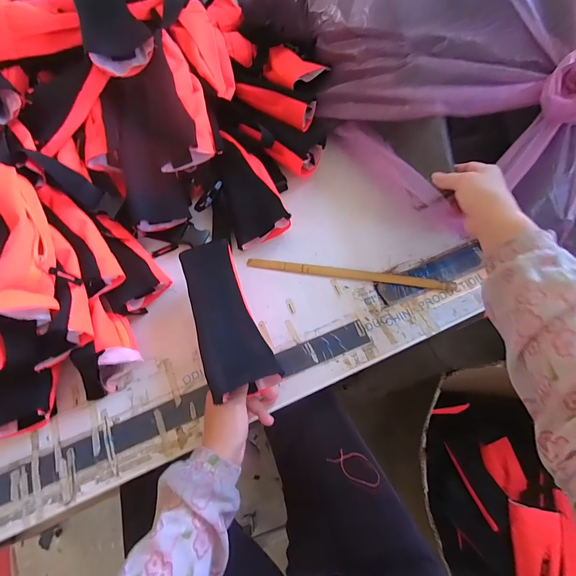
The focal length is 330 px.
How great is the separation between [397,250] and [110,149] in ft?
1.63

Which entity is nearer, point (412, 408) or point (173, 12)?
point (173, 12)

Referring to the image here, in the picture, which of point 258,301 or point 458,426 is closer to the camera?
point 258,301

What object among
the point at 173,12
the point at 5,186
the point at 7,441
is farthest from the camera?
the point at 173,12

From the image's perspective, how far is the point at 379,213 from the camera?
1.775 ft

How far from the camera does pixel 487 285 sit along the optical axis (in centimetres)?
37.4

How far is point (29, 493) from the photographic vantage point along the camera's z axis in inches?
16.89

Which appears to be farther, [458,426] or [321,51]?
[458,426]

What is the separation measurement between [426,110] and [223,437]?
549 millimetres

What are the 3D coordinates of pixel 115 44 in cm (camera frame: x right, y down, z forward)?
(-26.7, -37.7, 48.9)

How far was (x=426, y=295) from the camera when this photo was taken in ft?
1.73

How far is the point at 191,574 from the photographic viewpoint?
31.5cm

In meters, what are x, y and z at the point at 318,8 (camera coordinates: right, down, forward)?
(0.057, -0.524, 0.597)

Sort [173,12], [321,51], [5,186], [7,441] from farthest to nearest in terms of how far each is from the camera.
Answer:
[321,51]
[173,12]
[7,441]
[5,186]

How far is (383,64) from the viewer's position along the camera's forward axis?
54.5 centimetres

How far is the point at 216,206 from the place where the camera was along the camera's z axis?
57.8cm

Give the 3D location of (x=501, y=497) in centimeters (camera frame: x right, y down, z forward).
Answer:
(56.6, 55.6, 89.4)

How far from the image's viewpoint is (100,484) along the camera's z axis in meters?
0.44

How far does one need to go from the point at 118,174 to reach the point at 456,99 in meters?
0.55

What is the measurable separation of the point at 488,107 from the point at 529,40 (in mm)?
101

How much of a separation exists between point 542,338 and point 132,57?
26.47 inches

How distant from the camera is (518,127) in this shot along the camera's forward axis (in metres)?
0.50

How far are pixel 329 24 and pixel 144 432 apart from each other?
29.43 inches
